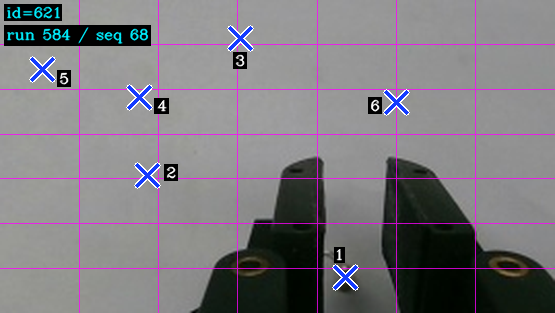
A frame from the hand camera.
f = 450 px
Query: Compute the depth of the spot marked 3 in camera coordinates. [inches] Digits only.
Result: 7
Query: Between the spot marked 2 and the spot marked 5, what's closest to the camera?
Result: spot marked 2
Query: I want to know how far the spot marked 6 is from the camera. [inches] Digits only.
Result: 6
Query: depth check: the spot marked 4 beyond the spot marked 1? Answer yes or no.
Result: Yes.
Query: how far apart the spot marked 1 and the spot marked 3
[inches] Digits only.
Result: 4
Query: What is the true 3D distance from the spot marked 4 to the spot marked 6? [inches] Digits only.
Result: 4
